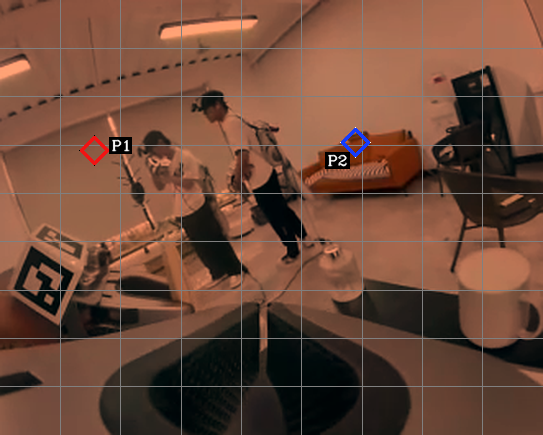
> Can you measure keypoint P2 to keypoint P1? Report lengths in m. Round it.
3.8 metres
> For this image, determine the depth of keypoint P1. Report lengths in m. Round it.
3.1 metres
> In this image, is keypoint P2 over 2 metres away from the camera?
yes
